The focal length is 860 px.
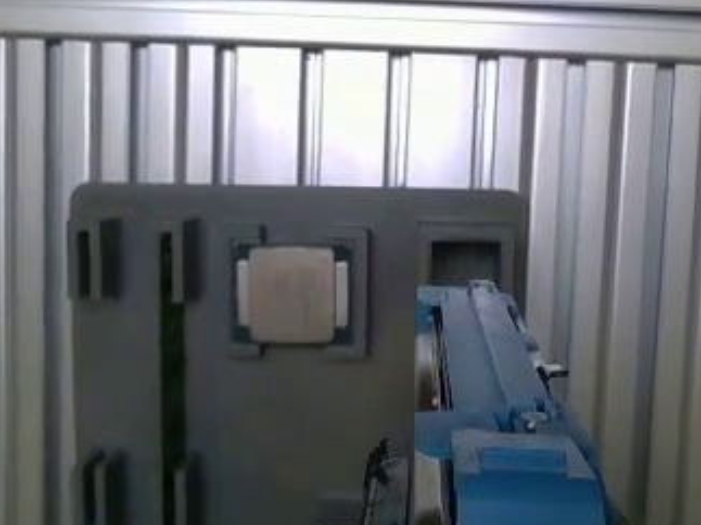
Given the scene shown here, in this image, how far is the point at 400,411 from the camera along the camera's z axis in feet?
1.287

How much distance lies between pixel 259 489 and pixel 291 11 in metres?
0.218

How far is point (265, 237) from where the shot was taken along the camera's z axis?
38.7cm

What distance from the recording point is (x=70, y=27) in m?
0.396

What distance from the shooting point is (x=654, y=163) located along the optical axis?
38.1cm

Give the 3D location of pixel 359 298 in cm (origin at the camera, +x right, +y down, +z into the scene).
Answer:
(0.4, 1.6, 38.1)

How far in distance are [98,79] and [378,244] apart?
14.8 cm

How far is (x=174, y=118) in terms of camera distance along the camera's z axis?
0.395m

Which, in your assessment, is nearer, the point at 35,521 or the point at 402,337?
the point at 402,337

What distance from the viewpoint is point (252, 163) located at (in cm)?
39.4

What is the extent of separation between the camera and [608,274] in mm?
386

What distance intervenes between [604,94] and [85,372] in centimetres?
26.7

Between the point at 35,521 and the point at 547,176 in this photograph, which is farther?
the point at 35,521

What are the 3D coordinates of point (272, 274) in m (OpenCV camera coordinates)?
(-0.034, 0.005, 0.380)

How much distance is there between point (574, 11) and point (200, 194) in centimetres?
18.7

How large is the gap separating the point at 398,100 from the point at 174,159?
105 mm

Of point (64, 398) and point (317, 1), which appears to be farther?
point (64, 398)

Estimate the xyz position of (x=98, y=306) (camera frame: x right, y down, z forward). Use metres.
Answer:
(-0.114, 0.020, 0.400)

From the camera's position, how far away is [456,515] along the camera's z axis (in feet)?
0.365

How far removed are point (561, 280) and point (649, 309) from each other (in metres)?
0.043

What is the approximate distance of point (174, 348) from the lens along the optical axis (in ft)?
1.288
